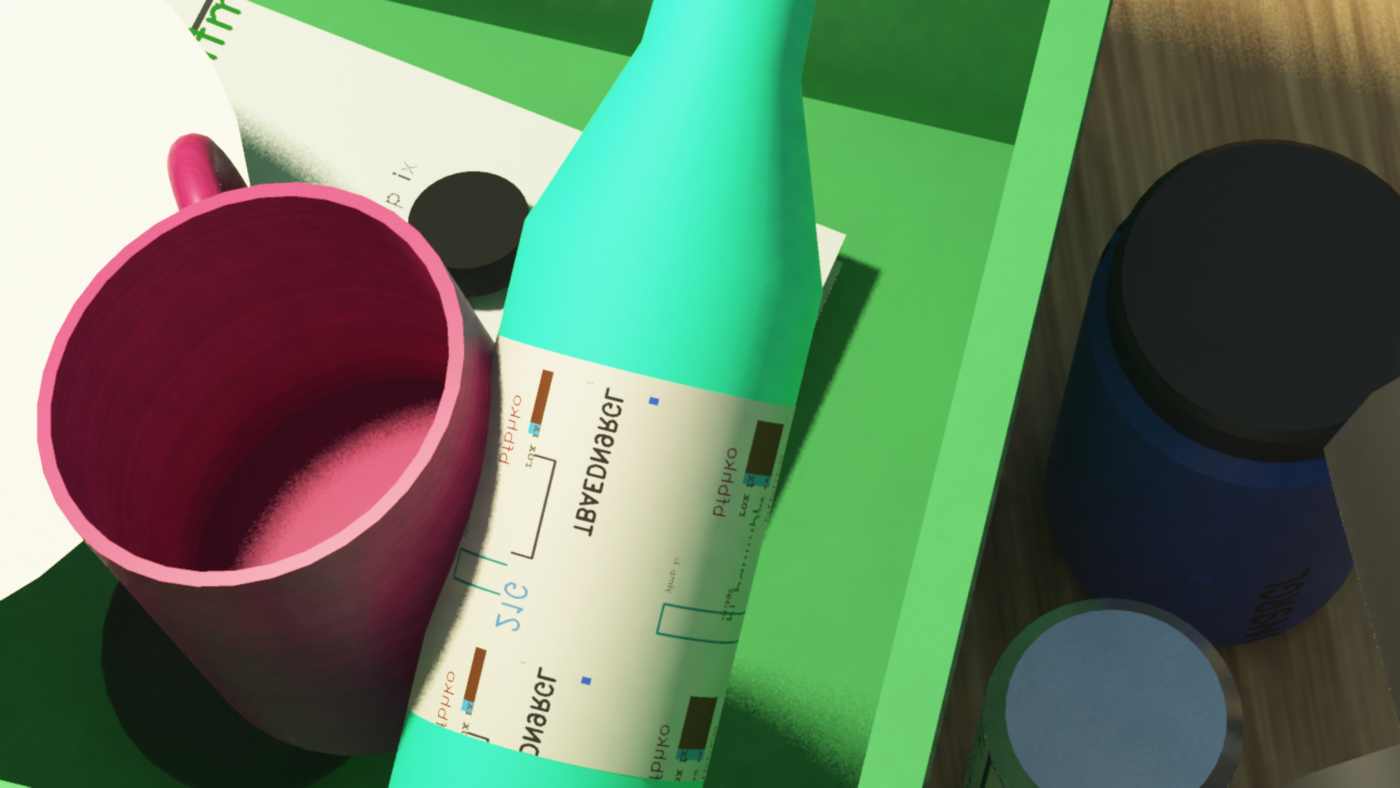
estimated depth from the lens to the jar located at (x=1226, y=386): 939mm.
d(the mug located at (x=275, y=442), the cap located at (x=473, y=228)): 123mm.
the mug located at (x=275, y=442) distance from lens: 944mm.
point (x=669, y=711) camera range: 853mm.
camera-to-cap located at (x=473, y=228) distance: 1050mm.
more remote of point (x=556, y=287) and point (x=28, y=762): Point (x=28, y=762).
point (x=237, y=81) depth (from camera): 1081mm.
